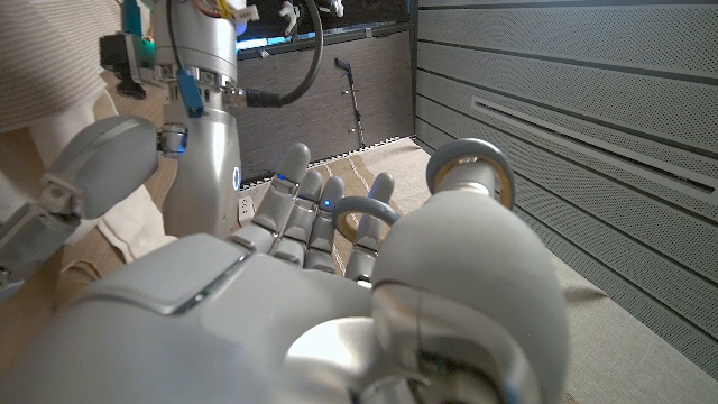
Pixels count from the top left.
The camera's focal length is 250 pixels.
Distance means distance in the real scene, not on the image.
- measured distance the point at [623, 296] to the point at [286, 57]: 2.4 metres
- the point at [401, 144] range from camera: 1.2 metres
- viewer distance to the point at [208, 177]: 0.2 metres
- the point at [623, 296] observed depth: 1.2 metres
- the point at [469, 30] distance from viewpoint: 1.6 metres
- camera range to the point at [213, 99]: 0.2 metres
- nearer the camera, the point at [286, 57] or the point at [561, 144]: the point at [561, 144]
